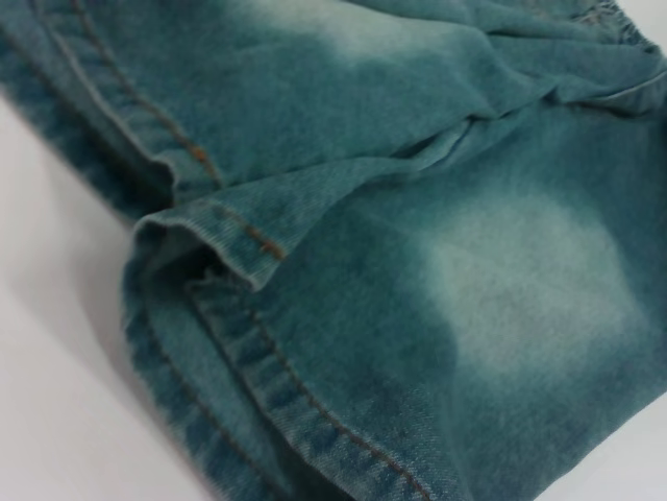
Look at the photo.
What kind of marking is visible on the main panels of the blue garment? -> Pale, faded patches
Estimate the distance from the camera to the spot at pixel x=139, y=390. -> 19.1 centimeters
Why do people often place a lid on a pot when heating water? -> A lid traps heat, so the water comes to a boil more quickly.
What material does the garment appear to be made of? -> Denim fabric
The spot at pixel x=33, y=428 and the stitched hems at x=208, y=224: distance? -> 7.2 centimeters
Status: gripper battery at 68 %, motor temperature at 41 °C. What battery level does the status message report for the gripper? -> The gripper battery is reported at 68 %.
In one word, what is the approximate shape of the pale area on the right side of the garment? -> Round
